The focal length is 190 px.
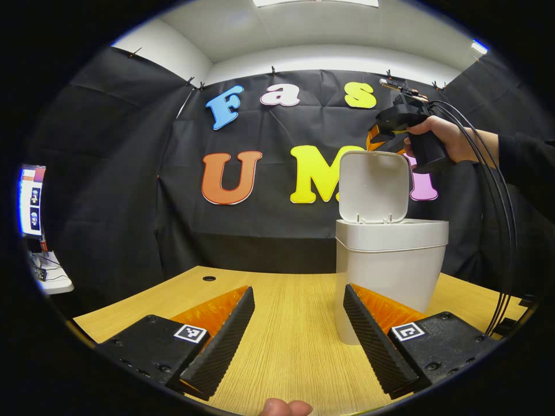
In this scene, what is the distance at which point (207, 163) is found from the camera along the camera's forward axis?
84.4 centimetres

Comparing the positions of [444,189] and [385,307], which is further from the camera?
[444,189]

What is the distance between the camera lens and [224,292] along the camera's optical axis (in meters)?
0.52

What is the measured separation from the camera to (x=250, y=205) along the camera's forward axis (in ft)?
2.57

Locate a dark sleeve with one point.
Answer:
(529, 167)

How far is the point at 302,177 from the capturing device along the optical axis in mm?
780

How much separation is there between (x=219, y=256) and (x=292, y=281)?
350mm

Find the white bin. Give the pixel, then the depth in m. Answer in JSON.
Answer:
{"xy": [390, 271], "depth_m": 0.212}

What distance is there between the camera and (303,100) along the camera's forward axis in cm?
82.7

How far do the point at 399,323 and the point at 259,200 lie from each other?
2.432ft

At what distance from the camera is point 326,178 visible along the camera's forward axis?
769 millimetres

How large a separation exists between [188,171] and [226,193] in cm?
25.3

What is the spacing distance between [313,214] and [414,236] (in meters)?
0.55

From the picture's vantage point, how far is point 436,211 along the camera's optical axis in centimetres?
61.8

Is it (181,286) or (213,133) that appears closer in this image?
(181,286)

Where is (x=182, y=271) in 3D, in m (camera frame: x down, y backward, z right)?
(0.351, -0.783, -0.485)

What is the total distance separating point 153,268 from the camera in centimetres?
71.1

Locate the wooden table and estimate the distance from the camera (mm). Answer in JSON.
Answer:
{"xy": [291, 341], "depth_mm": 283}

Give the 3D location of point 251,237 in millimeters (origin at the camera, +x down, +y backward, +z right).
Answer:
(139, -754, -111)

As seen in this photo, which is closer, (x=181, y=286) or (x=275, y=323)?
(x=275, y=323)

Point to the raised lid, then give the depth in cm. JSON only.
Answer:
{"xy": [374, 186], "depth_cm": 39.2}

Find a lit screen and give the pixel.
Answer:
(31,200)
